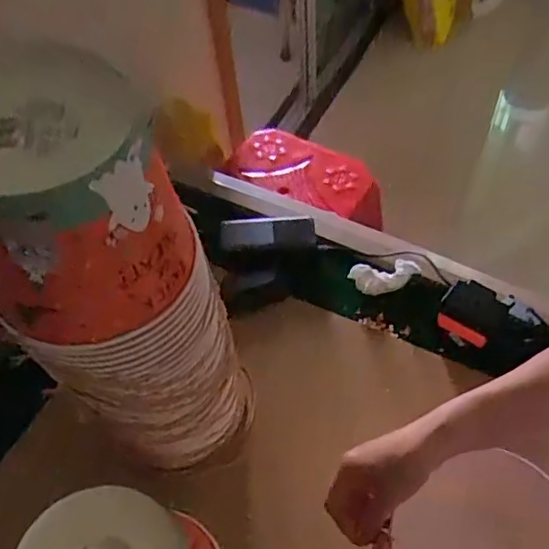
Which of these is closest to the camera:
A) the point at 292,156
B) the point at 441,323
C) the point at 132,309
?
the point at 132,309

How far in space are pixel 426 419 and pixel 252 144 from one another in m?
0.835

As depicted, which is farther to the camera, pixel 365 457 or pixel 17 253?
pixel 365 457

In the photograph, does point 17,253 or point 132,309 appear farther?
point 132,309

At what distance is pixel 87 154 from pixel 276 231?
0.435 m

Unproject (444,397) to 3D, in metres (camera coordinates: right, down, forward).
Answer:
(0.222, 0.159, 0.707)

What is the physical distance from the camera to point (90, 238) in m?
0.366

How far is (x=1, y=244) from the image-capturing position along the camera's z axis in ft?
1.166

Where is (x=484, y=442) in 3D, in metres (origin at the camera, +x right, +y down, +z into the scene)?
(0.178, 0.141, 0.449)

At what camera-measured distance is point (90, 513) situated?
1.517ft

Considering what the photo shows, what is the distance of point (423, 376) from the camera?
716 mm

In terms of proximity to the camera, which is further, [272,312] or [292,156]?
[292,156]

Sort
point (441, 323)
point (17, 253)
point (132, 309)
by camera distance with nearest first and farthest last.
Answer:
1. point (17, 253)
2. point (132, 309)
3. point (441, 323)

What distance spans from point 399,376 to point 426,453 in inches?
11.36

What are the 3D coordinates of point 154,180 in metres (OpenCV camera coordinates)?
(-0.077, -0.058, 0.400)

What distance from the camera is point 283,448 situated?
2.438ft

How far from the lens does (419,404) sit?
71.9 cm

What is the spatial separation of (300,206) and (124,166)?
53.0cm

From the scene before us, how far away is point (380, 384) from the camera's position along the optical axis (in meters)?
0.733

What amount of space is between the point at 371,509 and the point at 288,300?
0.341 metres

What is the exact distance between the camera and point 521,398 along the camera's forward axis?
43.2cm

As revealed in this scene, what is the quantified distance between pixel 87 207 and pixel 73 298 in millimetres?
75

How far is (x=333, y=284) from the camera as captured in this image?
2.488ft
